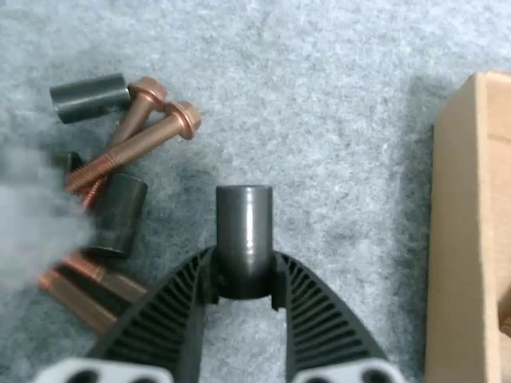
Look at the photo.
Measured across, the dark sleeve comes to 1.8 cm.
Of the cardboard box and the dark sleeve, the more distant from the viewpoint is the cardboard box.
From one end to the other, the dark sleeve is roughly 3.6 cm.
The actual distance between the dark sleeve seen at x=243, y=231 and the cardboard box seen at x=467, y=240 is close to 9.6 cm.
